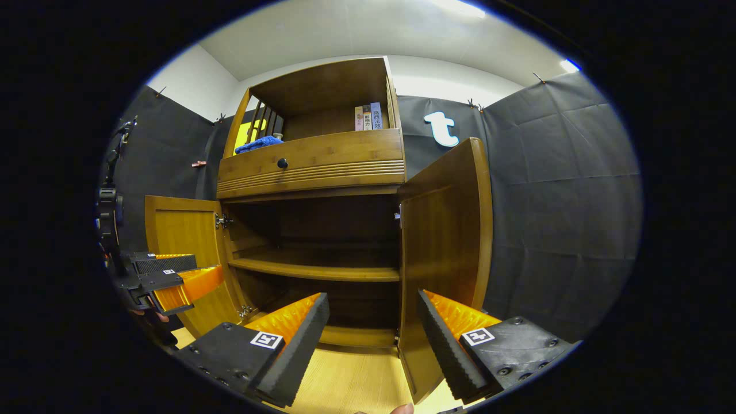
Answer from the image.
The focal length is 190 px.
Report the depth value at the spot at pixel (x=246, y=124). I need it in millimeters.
883
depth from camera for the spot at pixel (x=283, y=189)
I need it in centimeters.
41.2
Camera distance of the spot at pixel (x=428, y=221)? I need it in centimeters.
21.8
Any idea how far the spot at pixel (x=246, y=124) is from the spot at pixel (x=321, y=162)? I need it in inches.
38.7
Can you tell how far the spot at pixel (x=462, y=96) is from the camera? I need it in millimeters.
1000
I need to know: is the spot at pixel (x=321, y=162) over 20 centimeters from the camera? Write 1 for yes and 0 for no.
1
